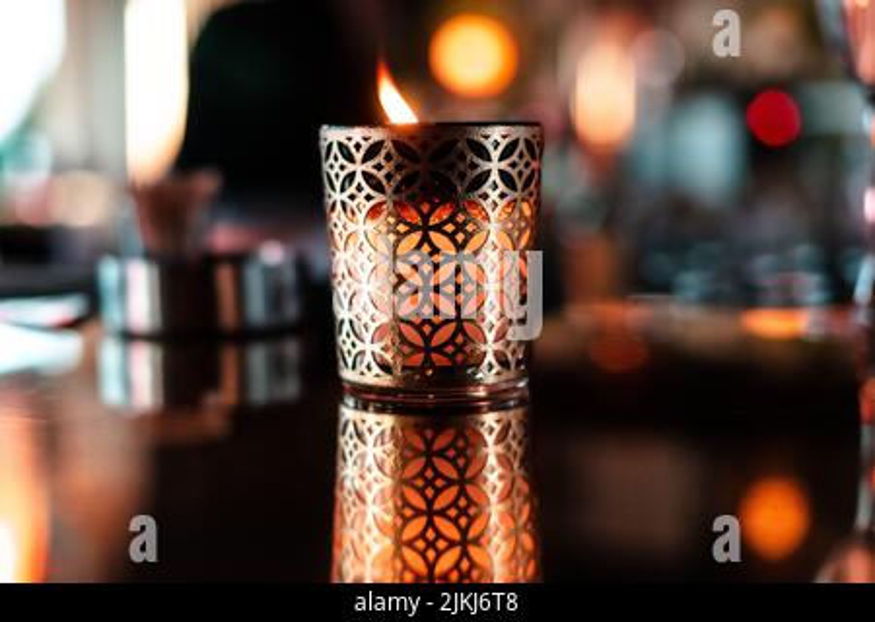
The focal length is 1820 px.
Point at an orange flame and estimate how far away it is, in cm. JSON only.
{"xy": [393, 98], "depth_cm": 56.2}
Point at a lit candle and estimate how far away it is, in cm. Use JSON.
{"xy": [430, 249], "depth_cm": 52.3}
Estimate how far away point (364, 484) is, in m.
0.46
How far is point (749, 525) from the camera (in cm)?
43.2
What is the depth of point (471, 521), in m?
0.43
